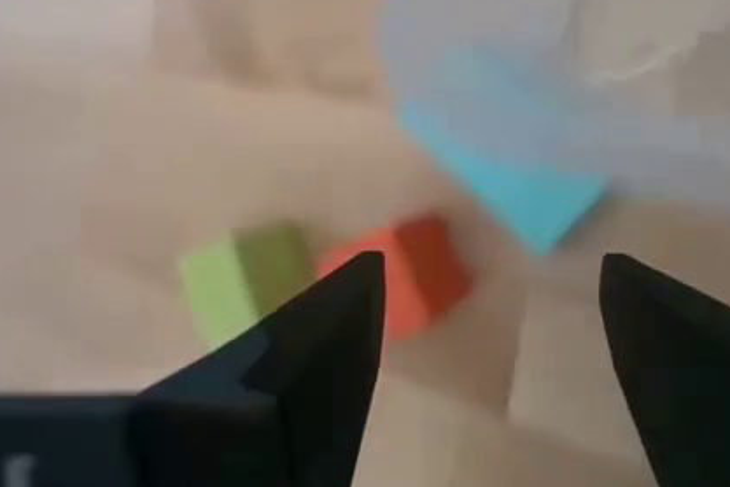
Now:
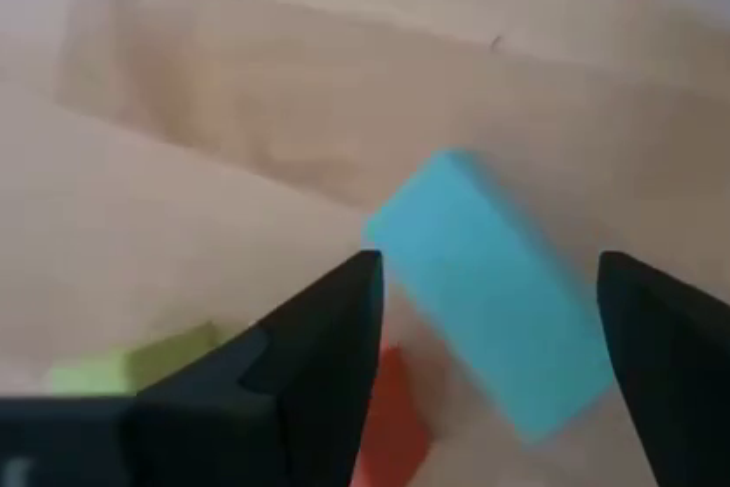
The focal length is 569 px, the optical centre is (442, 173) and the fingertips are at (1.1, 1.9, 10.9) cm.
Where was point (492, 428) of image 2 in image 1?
[515, 256]
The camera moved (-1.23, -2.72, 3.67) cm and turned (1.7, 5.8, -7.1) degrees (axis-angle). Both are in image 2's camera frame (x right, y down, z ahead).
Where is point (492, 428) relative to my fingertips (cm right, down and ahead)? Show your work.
Match in image 1: (515, 256)
Lens distortion: small
Without the rotation = (515, 256) rotated by (-1.7, -5.8, 7.1) degrees = (446, 277)
Shift in y = 277 - 428 = -151 px
Pixels from centre = 277 - 173 = 104 px
Depth = (focal length · move down - pixels from centre · move ahead) / shift = (569 · (-2.72) - 104 · 3.67) / (-151) = (-1547.68 - 381.68) / (-151) = -1929.36 / (-151) = 12.8 cm
Right of the camera = (x - centre x) · depth / focal length = (492 - 442) · 12.8 / 569 = 1.1 cm
Down from the camera = (y - centre y) · depth / focal length = (428 - 173) · 12.8 / 569 = 5.7 cm
From the fingertips = (right, down, depth) - fingertips = (1.1, 5.7, 12.8) - (1.1, 1.9, 10.9) = (0.0, 3.8, 1.9) cm
Between the fingers? no
